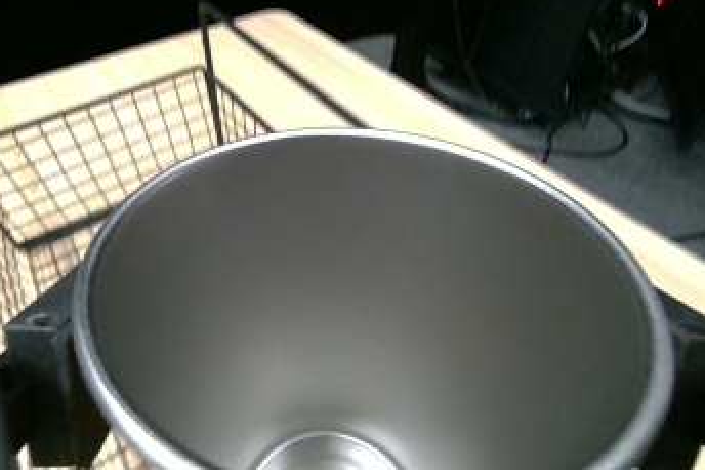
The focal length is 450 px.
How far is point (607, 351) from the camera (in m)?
0.06
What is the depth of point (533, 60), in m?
1.38
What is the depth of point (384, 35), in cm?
178.7
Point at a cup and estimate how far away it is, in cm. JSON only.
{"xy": [374, 306], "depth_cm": 10.6}
